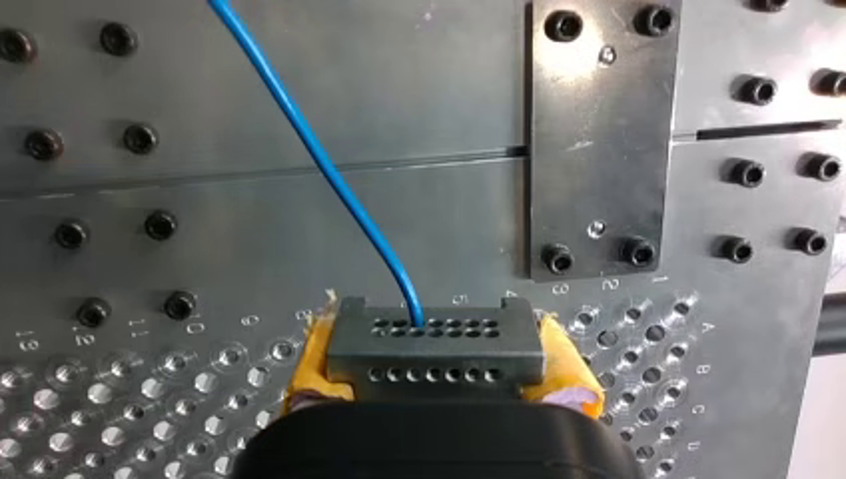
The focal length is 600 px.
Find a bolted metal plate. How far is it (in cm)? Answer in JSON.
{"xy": [603, 72], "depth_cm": 20.3}
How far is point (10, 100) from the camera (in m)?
0.19
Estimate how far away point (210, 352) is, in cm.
23.0
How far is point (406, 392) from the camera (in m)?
0.11
